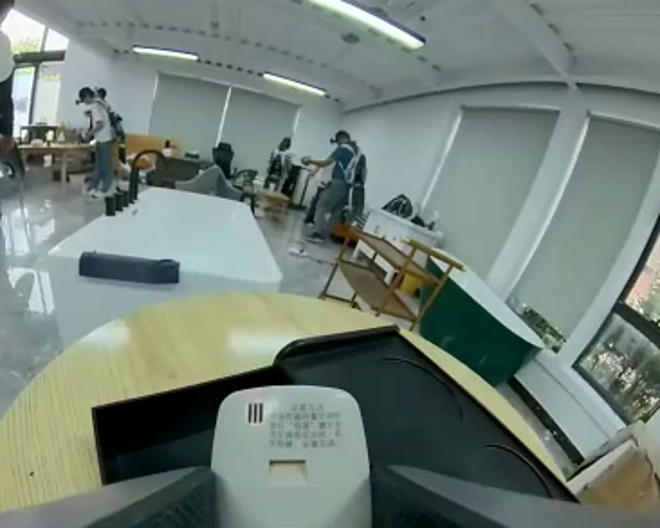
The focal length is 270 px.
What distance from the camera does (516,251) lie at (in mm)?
2671

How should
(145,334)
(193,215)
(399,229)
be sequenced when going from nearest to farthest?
(145,334) < (193,215) < (399,229)

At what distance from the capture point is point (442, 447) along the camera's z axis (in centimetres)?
16.2

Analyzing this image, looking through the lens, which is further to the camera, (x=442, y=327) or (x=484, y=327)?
(x=442, y=327)

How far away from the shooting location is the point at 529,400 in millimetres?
2132

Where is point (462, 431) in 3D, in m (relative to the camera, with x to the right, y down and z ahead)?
(0.108, 0.123, 0.179)

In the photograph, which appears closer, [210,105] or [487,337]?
[487,337]

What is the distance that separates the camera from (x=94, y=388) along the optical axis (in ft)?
0.55

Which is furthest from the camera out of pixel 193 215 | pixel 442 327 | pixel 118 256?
pixel 442 327

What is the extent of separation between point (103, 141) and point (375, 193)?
4.53 meters

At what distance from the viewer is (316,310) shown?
44.9 cm

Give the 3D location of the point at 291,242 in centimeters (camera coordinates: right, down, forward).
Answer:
(-55.7, -32.5, 404.8)

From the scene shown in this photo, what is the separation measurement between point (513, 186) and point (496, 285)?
1180 millimetres

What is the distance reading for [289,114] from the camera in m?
6.42

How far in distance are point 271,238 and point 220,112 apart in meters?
4.11

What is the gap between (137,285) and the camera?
73.0 cm

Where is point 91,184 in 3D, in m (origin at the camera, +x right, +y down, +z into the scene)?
(-3.991, -1.636, 3.812)

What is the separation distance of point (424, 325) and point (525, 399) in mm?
1228

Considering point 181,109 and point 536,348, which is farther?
point 181,109

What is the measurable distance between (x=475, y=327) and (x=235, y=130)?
644.0 cm

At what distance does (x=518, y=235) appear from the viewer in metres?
2.69

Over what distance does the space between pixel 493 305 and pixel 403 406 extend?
237.2cm

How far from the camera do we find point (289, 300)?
455 mm
